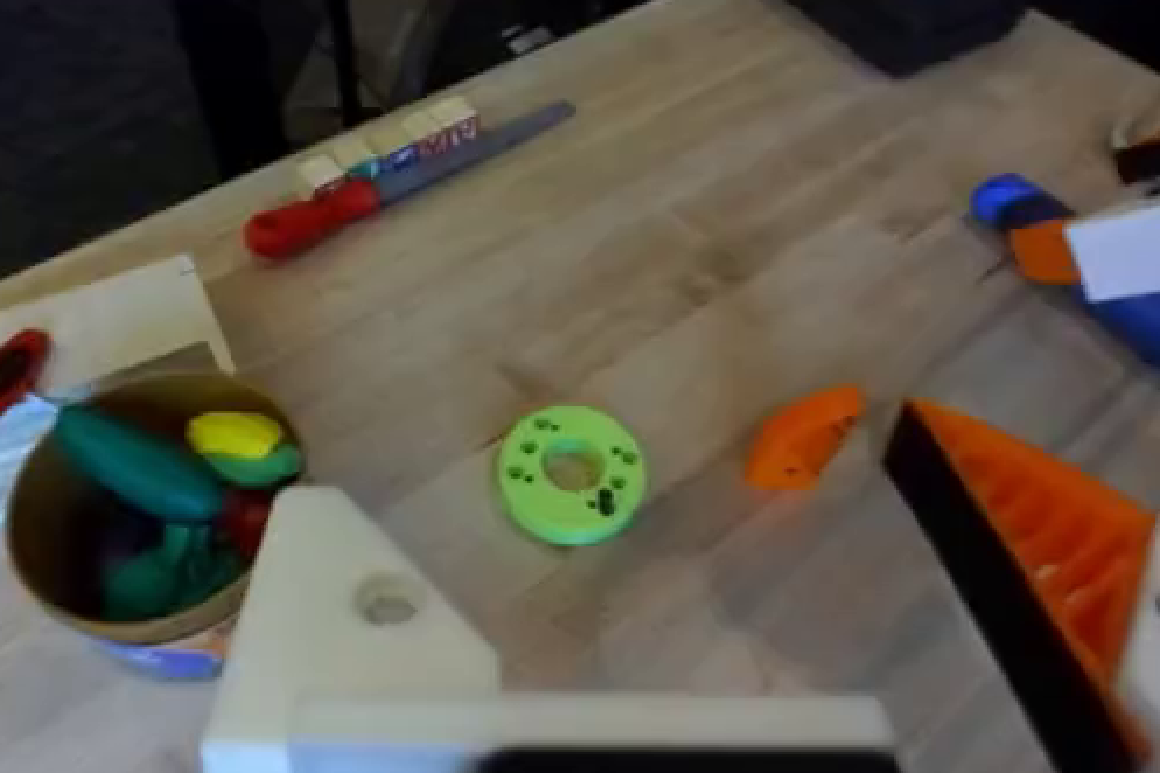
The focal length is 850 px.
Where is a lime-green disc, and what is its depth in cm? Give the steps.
Pixel: (572, 507)
Edges: (498, 476), (645, 476)
Size in pixels = 645 - 498 = 147 px
Actual size ~ 8.7 cm
Depth = focal length * actual size / size in pixels = 850 * 8.7 / 147 = 50.3 cm
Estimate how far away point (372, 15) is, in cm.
220.4
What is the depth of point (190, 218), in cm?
65.7
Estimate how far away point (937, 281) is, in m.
0.635
